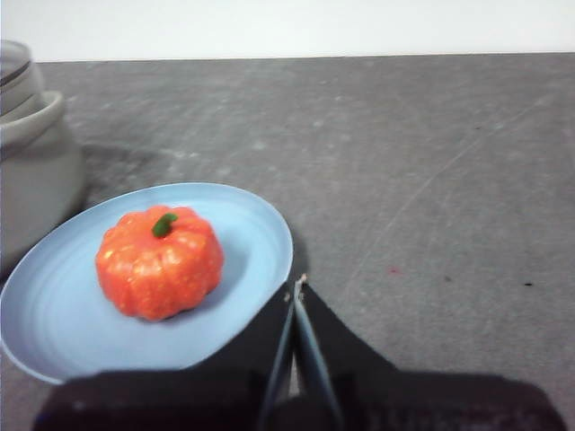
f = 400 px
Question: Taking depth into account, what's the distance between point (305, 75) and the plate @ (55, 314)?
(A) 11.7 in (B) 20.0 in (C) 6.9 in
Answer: B

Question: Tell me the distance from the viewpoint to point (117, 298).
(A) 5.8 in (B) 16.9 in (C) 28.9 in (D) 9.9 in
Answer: D

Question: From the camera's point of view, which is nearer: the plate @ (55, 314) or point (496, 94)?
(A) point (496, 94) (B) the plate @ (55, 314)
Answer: B

